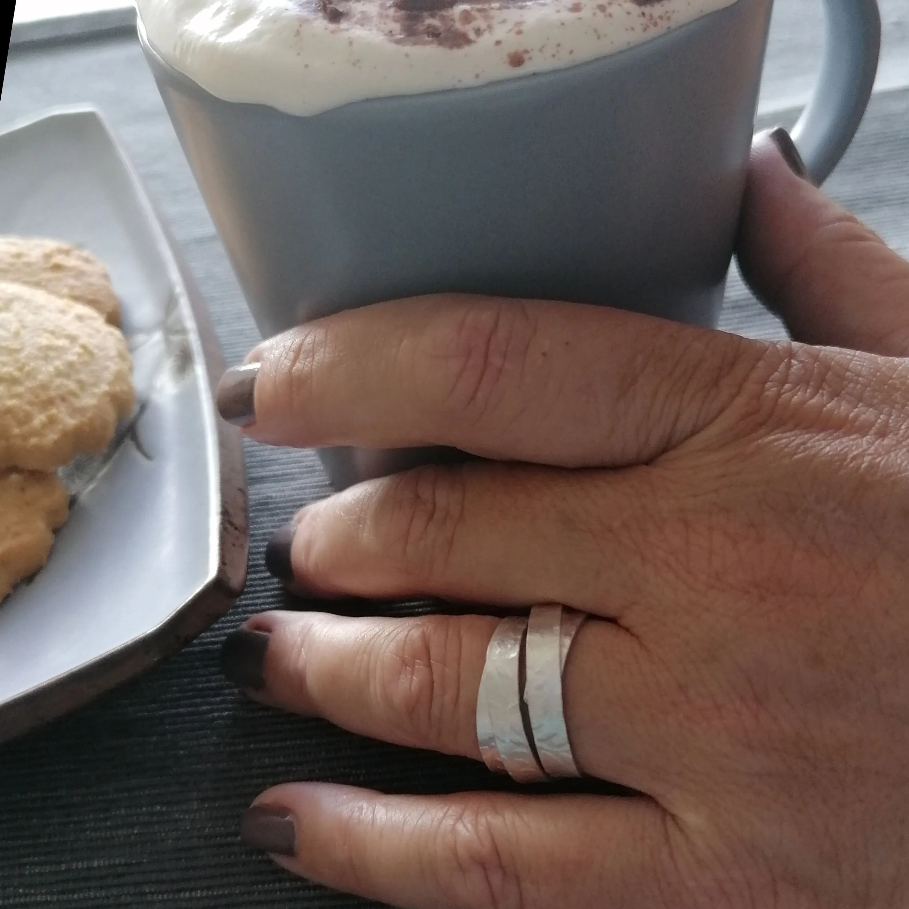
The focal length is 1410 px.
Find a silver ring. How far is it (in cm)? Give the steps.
Location: (505, 704)
Endpoints: (500, 623), (515, 779)
Size in pixels = √((515 − 500)² + (779 − 623)²) = 157 px
Real size ≈ 2.1 cm
Distance = focal length × real size ÷ size in pixels = 1410 × 2.1 ÷ 157 = 18.9 cm
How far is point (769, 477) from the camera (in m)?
0.187
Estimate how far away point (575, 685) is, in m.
0.186
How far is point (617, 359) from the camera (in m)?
0.187
